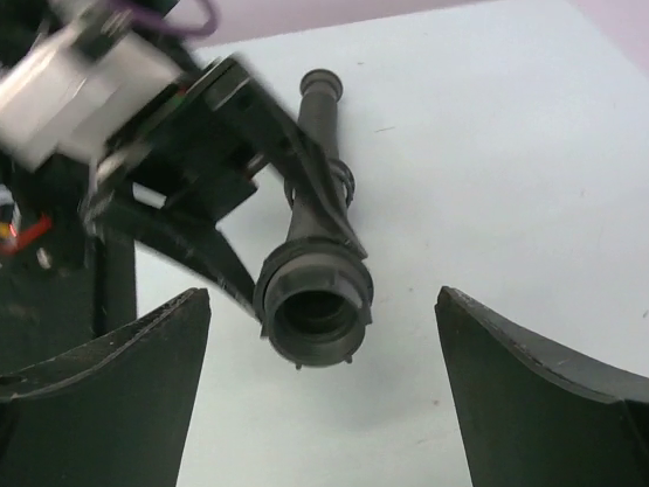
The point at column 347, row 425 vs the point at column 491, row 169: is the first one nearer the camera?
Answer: Yes
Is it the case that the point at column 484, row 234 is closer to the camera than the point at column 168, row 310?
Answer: No
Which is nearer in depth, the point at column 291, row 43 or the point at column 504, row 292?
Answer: The point at column 504, row 292
